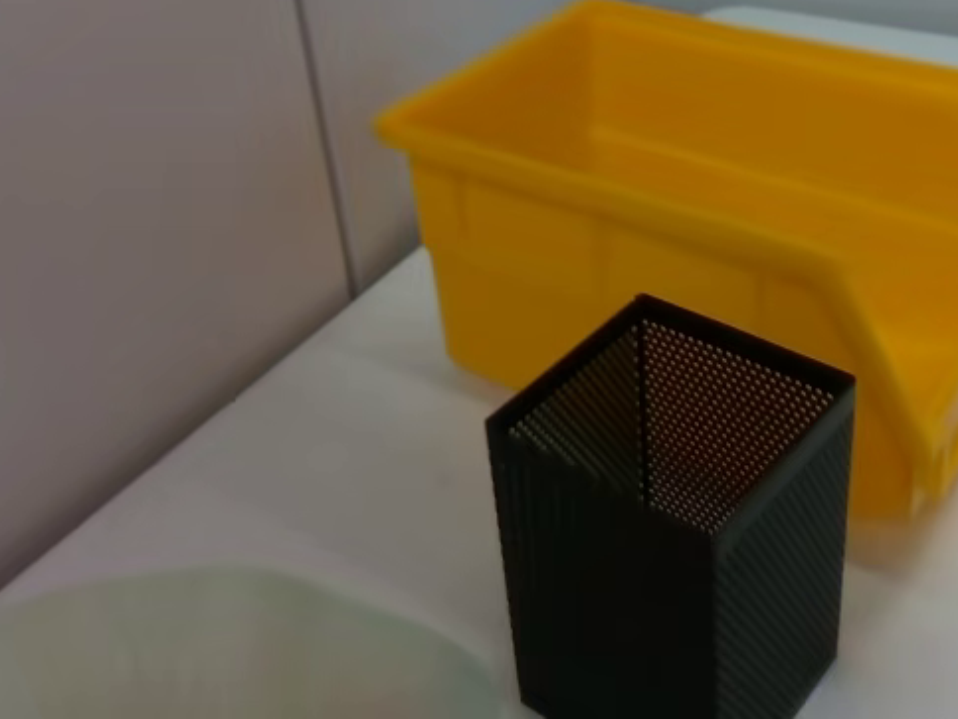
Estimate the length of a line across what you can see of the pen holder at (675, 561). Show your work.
True size ≈ 9.7 cm
Opposite edges: (495, 507), (848, 507)
Size in pixels = 848 - 495 = 353 px
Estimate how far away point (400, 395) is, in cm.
49.1
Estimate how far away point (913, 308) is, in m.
0.48
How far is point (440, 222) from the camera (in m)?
0.45
